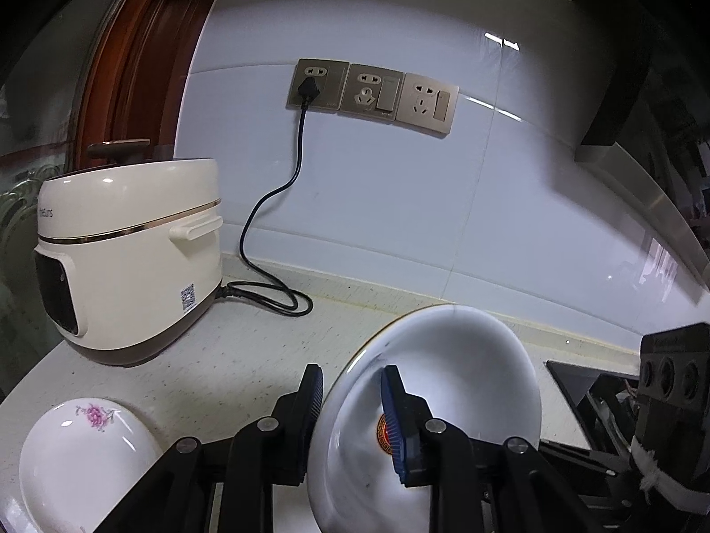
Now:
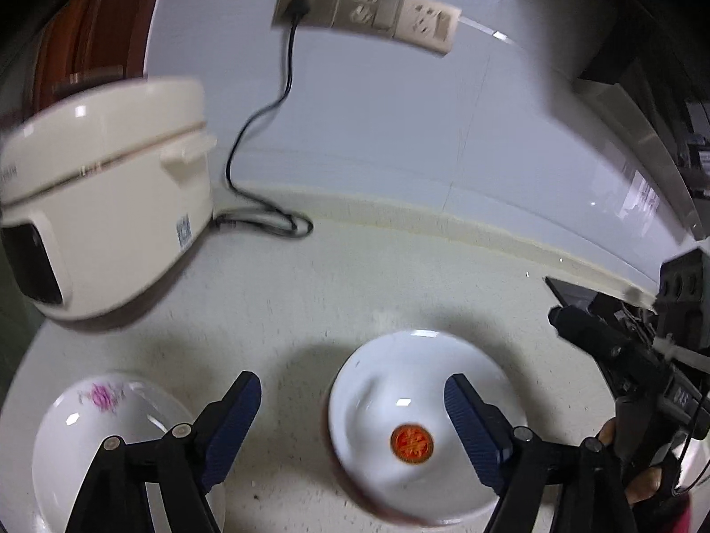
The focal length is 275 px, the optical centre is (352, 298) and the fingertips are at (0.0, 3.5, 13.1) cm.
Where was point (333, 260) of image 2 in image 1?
[325, 340]
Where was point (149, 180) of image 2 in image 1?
[159, 250]
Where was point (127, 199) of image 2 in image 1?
[139, 264]
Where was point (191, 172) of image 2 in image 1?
[198, 246]
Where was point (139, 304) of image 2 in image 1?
[142, 351]
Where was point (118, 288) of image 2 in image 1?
[125, 335]
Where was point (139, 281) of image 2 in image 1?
[144, 333]
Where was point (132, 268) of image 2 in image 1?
[138, 321]
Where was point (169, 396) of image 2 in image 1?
[146, 431]
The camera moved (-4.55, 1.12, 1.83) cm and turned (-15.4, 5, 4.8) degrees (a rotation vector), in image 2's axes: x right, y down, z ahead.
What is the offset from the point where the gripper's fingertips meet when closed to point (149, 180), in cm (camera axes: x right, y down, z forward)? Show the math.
In image 1: (159, 250)
Lens distortion: too large to triangulate
Depth ~ 15.7 cm
Right of the camera ~ -16.0 cm
Down from the camera ~ -9.3 cm
From the fingertips = (right, down, depth) - fingertips = (-16.0, -9.3, 15.7) - (0.0, 3.5, 13.1) = (-16.0, -12.8, 2.6) cm
Would closing now pinch that exact spot? no
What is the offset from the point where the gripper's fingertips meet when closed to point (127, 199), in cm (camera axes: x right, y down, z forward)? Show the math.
In image 1: (139, 264)
Lens distortion: noticeable, but triangulation still works here
Corrected for the turn = (139, 264) rotated by (15.4, -5, -4.8) degrees = (75, 201)
Shift in x = 75 - 127 = -52 px
Pixels from centre = 75 - 352 = -277 px
Depth = (focal length * move right - pixels from centre * move ahead) / shift = (275 * (-4.55) - (-277) * 1.83) / (-52) = (-1251.25 - (-506.91)) / (-52) = -744.34 / (-52) = 14.3 cm
Right of the camera ~ -16.9 cm
Down from the camera ~ -7.4 cm
From the fingertips = (right, down, depth) - fingertips = (-16.9, -7.4, 14.3) - (0.0, 3.5, 13.1) = (-16.9, -10.9, 1.2) cm
Would closing now pinch that exact spot? no
